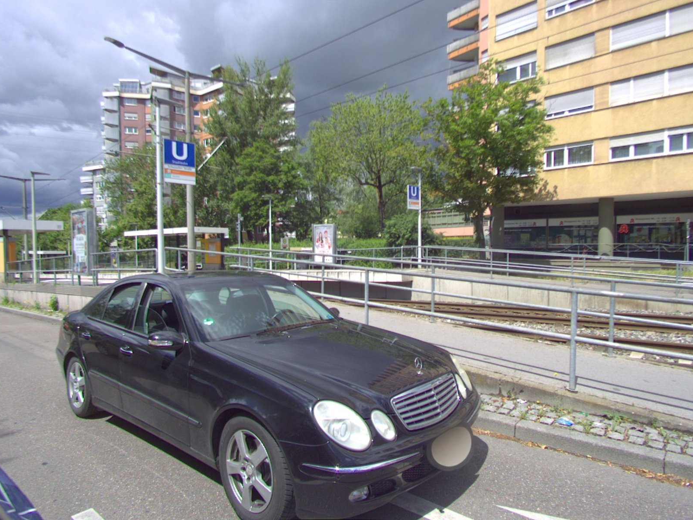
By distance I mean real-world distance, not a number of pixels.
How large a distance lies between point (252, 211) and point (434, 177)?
27.7m

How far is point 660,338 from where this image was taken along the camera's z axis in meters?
7.82

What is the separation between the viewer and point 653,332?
8.16 metres

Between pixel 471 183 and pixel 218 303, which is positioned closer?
pixel 218 303

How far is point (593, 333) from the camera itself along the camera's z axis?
7773 mm

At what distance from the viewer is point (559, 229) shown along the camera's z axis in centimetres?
2822

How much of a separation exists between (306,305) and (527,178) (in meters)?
24.6

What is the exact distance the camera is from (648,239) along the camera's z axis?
995 inches

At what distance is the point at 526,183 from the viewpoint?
24.1 metres

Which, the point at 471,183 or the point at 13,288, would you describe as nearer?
the point at 13,288

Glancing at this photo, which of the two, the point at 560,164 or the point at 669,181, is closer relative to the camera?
the point at 669,181

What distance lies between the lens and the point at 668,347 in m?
7.12

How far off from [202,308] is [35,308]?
13.1m

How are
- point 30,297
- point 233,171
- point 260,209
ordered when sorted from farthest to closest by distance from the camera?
point 233,171, point 260,209, point 30,297

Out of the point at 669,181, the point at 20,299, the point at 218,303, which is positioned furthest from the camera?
the point at 669,181

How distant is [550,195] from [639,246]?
598 cm

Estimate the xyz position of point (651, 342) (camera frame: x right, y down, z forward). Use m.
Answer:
(5.00, 1.31, 7.24)

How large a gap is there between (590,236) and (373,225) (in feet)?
73.0

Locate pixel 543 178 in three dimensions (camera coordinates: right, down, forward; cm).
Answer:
(1123, -453, 2493)

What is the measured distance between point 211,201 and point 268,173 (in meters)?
7.66

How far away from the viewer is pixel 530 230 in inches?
1140

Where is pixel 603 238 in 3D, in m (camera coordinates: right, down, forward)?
(13.96, -1.12, 23.89)

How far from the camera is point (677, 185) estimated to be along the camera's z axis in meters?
20.9
